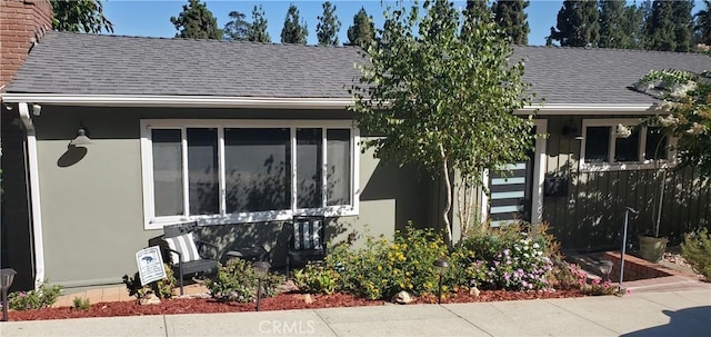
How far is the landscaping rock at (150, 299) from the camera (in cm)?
535.5
